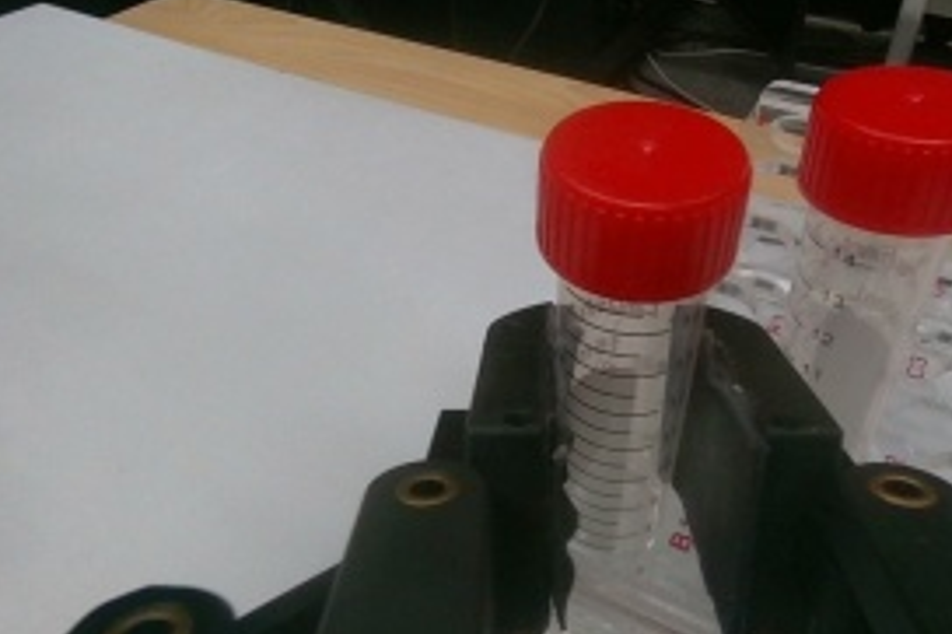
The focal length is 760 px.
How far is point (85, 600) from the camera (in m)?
0.18
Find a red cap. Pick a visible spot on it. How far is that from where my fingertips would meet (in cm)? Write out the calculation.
Where the fingertips would meet: pixel (605, 376), depth ≈ 11.2 cm
Red cap: pixel (645, 166), depth ≈ 6.0 cm
Ahead = object depth - fingertip depth = 6.0 - 11.2 = -5.2 cm
Right of the fingertips ≈ -0.1 cm
Down from the fingertips ≈ -2.0 cm
Total distance = √(ahead² + right² + down²) = √((-5.2)² + (-0.1)² + (-2.0)²) = 5.6 cm
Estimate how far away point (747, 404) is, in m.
0.08
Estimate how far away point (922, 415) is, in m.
0.12
